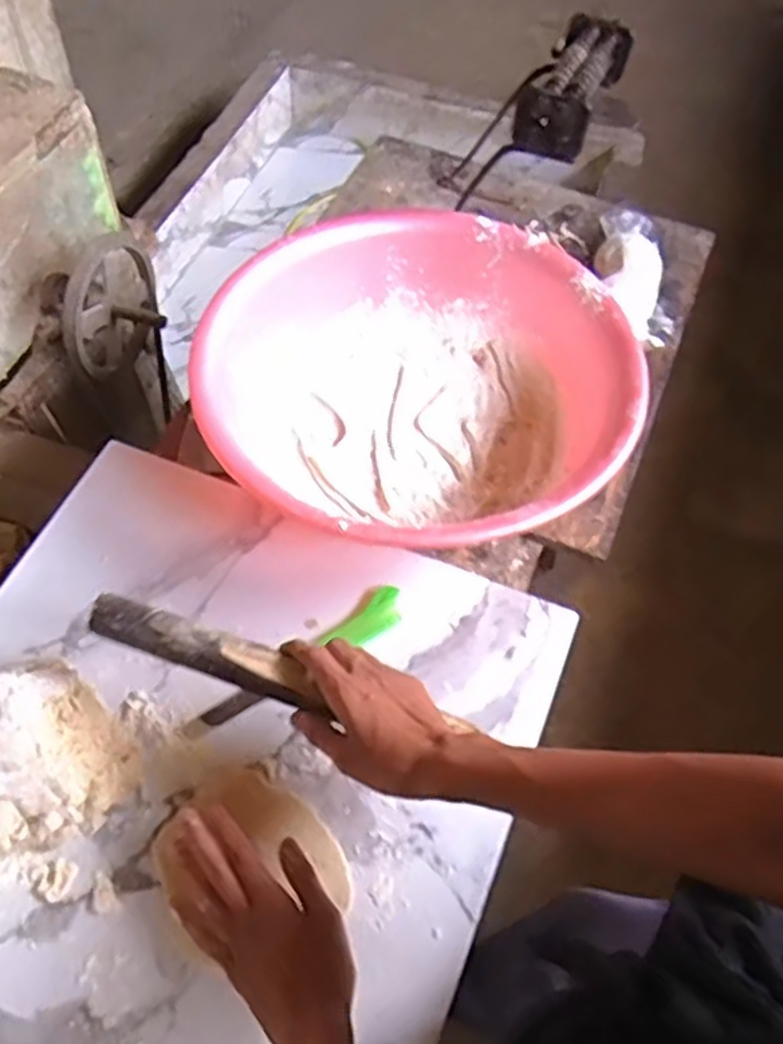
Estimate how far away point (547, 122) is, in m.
0.792
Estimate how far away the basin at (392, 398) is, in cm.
80.4
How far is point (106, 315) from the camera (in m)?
1.110
